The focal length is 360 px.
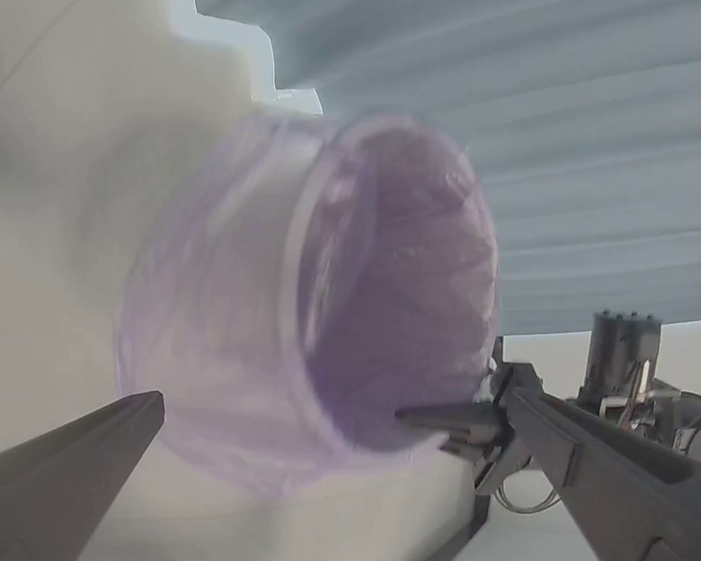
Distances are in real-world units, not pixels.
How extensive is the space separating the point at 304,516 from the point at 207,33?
0.947m

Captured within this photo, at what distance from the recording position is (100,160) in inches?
14.56

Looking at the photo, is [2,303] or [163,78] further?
[163,78]

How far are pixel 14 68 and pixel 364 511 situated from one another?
1121 millimetres

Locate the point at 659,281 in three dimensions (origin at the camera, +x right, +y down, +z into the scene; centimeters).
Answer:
(114.0, 4.4, 111.3)

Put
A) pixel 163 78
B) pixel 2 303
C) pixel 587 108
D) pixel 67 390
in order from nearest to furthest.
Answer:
pixel 2 303 → pixel 67 390 → pixel 163 78 → pixel 587 108

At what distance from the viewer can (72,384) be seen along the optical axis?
1.159 feet

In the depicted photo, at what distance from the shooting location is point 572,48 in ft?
1.508

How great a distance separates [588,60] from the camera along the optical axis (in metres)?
0.462

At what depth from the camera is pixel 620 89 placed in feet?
1.540

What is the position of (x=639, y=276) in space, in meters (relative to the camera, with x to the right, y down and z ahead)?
(1.036, 0.020, 1.109)

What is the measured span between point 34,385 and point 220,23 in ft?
2.054

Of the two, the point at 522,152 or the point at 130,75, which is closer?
the point at 130,75

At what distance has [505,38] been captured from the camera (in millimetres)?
475

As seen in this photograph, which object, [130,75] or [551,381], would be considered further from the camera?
[551,381]

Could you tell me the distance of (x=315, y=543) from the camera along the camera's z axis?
72.1 centimetres

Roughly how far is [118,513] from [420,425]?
1.395 ft

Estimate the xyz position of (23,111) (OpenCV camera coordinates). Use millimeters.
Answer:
(-364, -173, 279)

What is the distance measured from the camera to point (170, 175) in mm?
463

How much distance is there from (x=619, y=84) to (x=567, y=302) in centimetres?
111.7

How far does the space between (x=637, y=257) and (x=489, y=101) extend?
2.769 ft

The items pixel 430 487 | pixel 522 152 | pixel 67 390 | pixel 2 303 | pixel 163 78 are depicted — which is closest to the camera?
pixel 2 303

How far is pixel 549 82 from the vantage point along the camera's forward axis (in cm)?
50.8
